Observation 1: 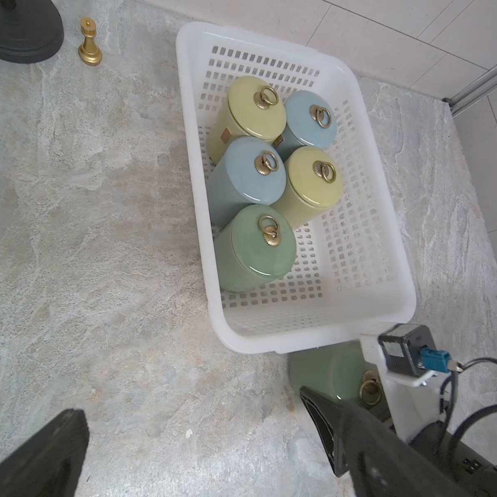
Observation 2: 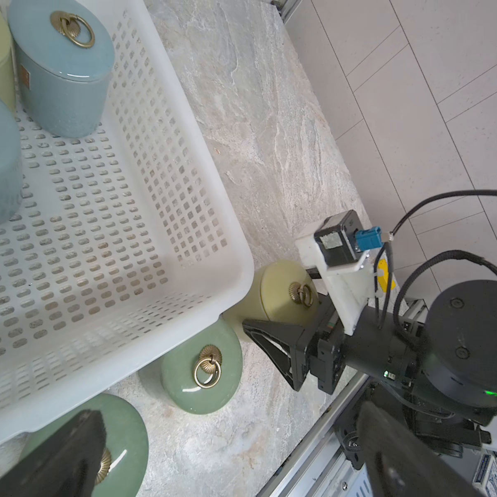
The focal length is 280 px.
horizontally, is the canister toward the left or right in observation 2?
left
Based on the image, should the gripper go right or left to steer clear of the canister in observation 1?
left
